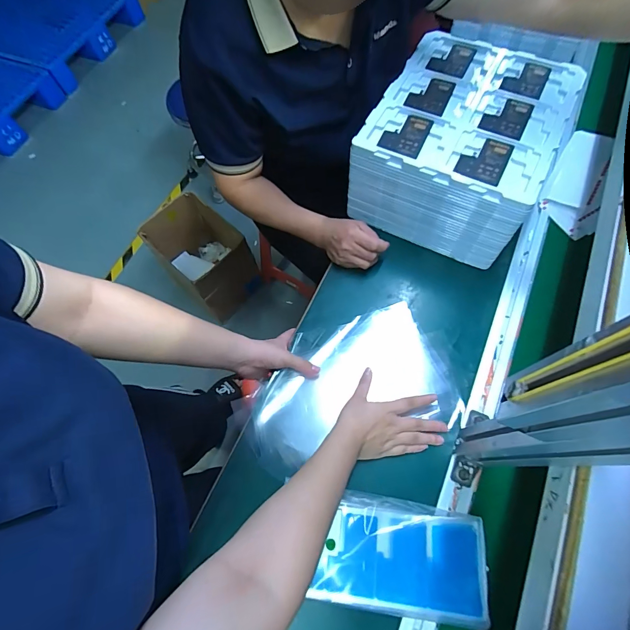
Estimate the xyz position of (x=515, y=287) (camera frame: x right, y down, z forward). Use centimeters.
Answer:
(34.6, -4.7, 60.7)

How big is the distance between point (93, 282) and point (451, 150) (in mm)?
516

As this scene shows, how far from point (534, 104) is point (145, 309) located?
65.3 centimetres

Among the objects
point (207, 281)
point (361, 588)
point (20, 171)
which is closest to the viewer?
point (361, 588)

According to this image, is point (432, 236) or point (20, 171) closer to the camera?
point (432, 236)

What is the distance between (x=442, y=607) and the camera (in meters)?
0.410

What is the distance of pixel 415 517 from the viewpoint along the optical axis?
45.2 cm

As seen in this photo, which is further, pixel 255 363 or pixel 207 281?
pixel 207 281

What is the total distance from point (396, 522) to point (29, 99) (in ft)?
8.117

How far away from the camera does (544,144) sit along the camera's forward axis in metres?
0.524

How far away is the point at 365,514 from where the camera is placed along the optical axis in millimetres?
455

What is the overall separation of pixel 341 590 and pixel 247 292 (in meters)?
1.036

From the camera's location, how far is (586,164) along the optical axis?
2.236 ft

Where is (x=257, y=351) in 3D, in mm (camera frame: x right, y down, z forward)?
(-84, 53, 511)

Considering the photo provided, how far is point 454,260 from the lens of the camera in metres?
0.633

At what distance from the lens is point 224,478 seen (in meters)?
0.519

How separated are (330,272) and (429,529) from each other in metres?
0.420

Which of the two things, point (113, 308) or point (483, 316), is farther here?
point (483, 316)

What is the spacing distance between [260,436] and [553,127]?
65.2 cm

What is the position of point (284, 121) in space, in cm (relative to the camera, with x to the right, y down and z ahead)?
(-5.1, -32.4, 58.7)

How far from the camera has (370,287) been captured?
0.621m

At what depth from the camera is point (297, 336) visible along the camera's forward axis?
58.0 centimetres

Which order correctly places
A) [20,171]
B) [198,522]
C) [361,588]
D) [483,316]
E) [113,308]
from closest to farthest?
[113,308] → [361,588] → [198,522] → [483,316] → [20,171]
